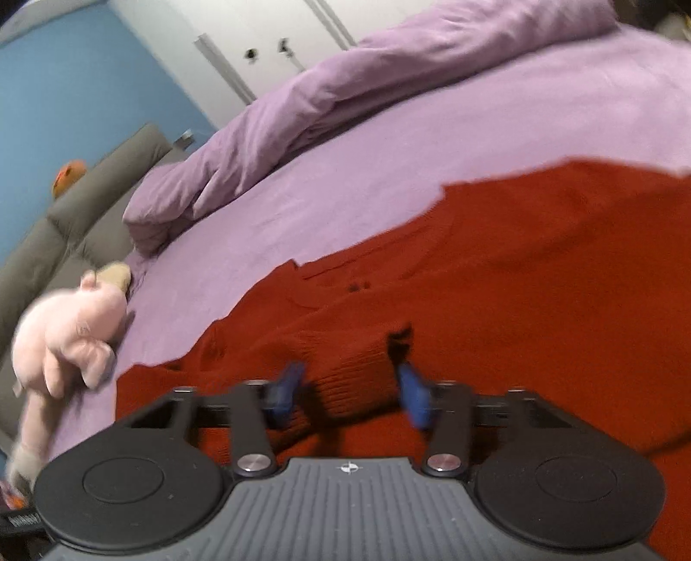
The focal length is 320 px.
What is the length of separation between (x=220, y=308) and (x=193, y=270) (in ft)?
0.83

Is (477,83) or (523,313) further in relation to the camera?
(477,83)

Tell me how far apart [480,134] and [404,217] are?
14.7 centimetres

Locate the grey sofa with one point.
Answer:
(65, 233)

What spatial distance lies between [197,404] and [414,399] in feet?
0.22

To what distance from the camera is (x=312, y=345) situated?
0.15m

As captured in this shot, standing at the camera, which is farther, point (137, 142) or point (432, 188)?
point (137, 142)

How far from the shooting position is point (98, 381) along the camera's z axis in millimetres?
491

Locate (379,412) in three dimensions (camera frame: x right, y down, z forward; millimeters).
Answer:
(14, 55, 140)

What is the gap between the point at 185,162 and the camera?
34.57 inches

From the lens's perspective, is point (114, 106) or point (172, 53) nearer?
point (114, 106)

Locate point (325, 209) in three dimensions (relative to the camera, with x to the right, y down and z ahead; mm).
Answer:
(-29, -105, 393)

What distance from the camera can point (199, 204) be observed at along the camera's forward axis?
2.799 ft

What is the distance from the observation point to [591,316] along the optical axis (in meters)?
0.12

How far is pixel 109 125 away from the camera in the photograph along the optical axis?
52.74 inches

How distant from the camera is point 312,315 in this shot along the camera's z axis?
0.24 m

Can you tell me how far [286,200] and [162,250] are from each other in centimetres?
74.8

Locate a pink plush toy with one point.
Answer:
[69, 332]

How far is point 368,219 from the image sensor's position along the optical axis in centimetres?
31.4

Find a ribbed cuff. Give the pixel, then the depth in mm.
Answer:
[350, 371], 134 mm
